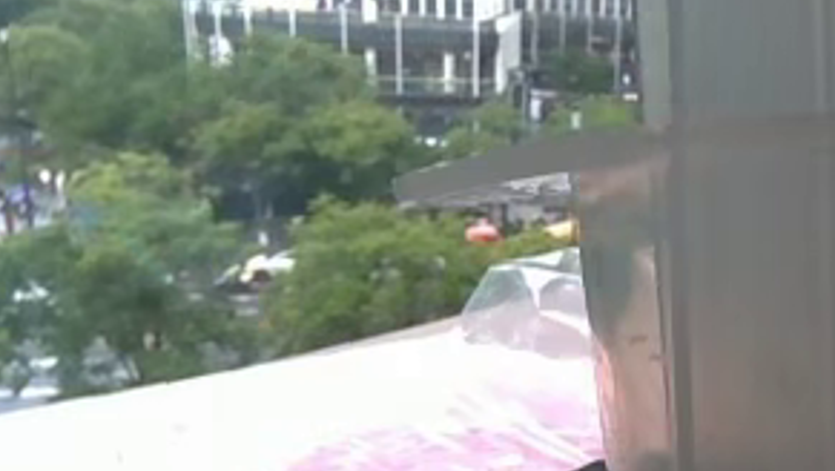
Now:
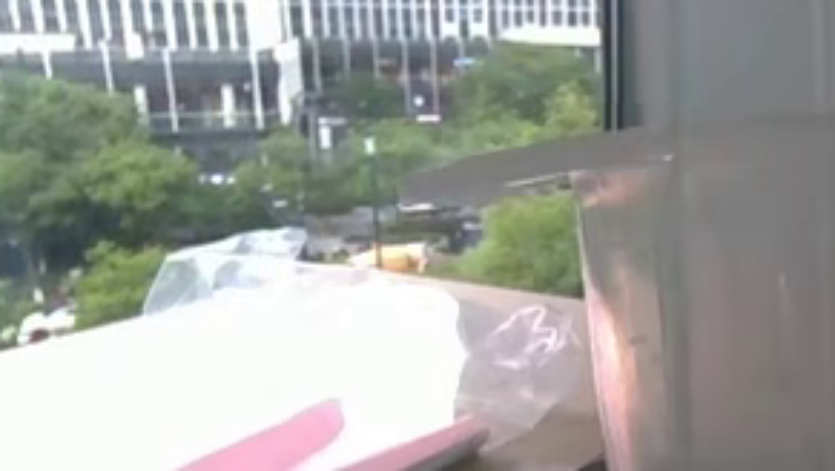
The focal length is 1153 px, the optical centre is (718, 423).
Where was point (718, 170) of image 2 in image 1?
moved
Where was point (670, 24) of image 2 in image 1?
moved
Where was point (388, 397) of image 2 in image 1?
hidden
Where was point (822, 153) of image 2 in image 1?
moved
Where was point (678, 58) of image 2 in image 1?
moved
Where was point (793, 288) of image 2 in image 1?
moved
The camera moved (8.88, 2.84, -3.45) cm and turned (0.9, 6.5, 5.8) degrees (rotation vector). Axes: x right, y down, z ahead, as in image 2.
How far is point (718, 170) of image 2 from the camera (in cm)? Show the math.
In image 1: it moved, so can't triangulate
Depth ≈ 7.1 cm
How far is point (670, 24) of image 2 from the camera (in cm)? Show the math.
In image 1: it moved, so can't triangulate
Depth ≈ 7.5 cm
